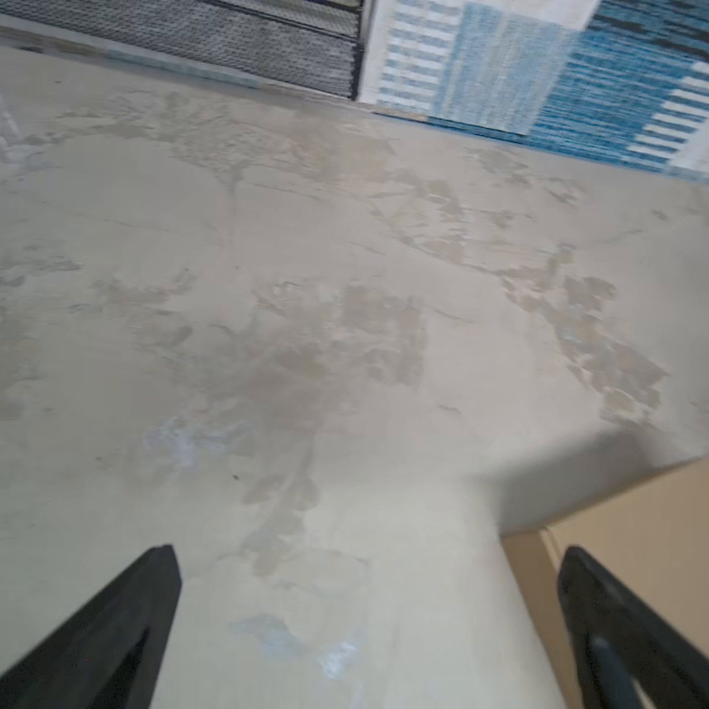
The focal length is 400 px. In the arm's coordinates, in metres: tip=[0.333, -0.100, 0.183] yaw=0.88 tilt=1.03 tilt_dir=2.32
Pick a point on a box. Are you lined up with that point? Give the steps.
Box: at (676, 535)
Spot straight below the gripper: (309, 587)
Offset right in the picture ~ 0.222 m
Offset up in the picture ~ 0.024 m
Picture right, in the arm's axes = (cos(yaw), sin(yaw)) = (cos(0.88), sin(0.88)) = (0.637, 0.771)
Picture up, in the arm's axes = (-sin(yaw), cos(yaw)) = (-0.771, 0.637)
Move = offset right * picture right + offset up * picture up = 0.222 * (0.637, 0.771) + 0.024 * (-0.771, 0.637) = (0.123, 0.186) m
Goal = tip + move = (0.333, -0.100) + (0.123, 0.186) = (0.456, 0.086) m
Distance to move = sqrt(0.123**2 + 0.186**2) = 0.223 m
Lined up (within 0.02 m)? 0.223 >= 0.02, so no
